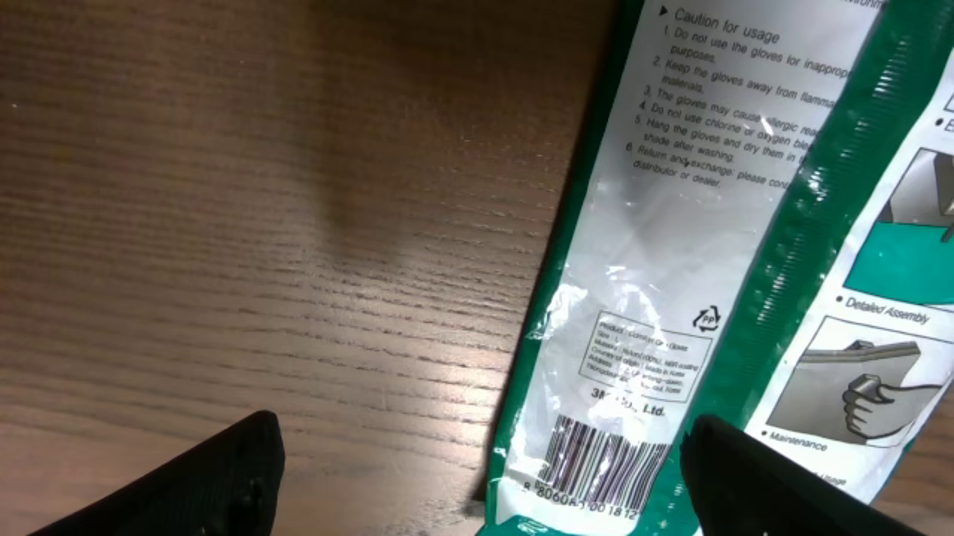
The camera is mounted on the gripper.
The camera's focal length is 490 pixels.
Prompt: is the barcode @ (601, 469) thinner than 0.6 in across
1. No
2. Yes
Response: 1

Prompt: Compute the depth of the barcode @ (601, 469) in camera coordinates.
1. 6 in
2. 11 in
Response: 1

